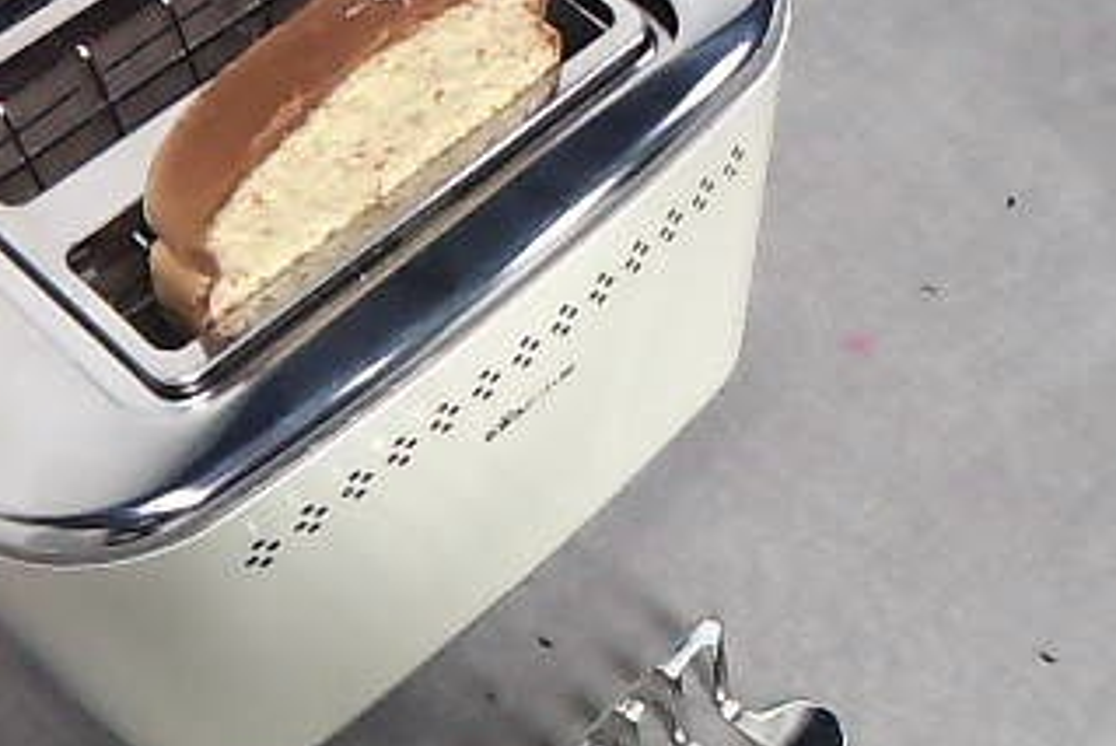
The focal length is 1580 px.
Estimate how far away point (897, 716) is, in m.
0.518
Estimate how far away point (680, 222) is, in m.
0.420
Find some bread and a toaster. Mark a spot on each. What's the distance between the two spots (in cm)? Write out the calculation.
Bread: at (425, 54), depth ≈ 33.7 cm
Toaster: at (229, 534), depth ≈ 35.1 cm
Difference in the image plane ≈ 11.1 cm
Depth difference = 35.1 - 33.7 = 1.4 cm
Straight-line distance = √(difference in the image plane² + depth difference²) = √(11.1² + 1.4²) = 11.2 cm
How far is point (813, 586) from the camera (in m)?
0.536
